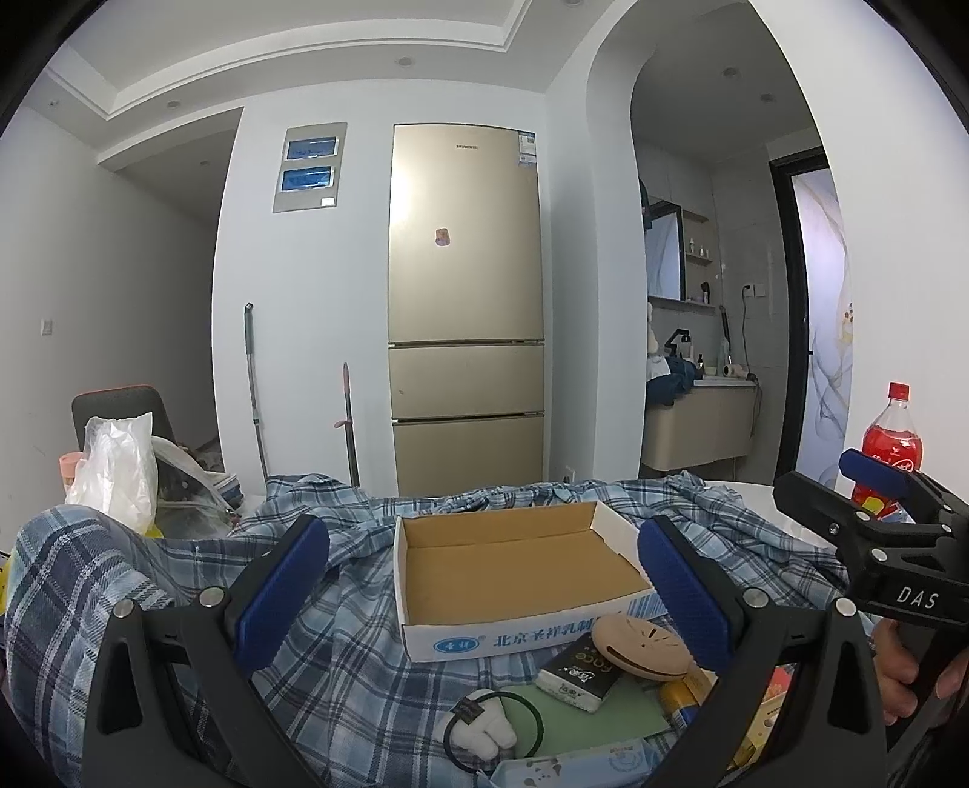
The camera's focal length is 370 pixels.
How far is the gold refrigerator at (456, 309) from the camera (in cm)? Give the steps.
Physical size ≈ 50.9 cm
Edges: (389, 310), (542, 308)
Apparent size = √((542 − 389)² + (310 − 308)²) = 153 px
Depth = focal length × physical size / apparent size = 370 × 50.9 / 153 = 123.1 cm
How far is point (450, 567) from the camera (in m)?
0.357
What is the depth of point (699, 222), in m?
1.832
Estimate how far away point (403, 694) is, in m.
0.194
